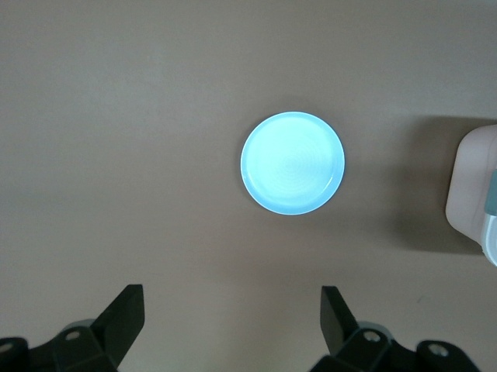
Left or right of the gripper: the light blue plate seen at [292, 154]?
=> right
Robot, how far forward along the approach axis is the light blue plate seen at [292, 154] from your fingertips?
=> 39.5cm
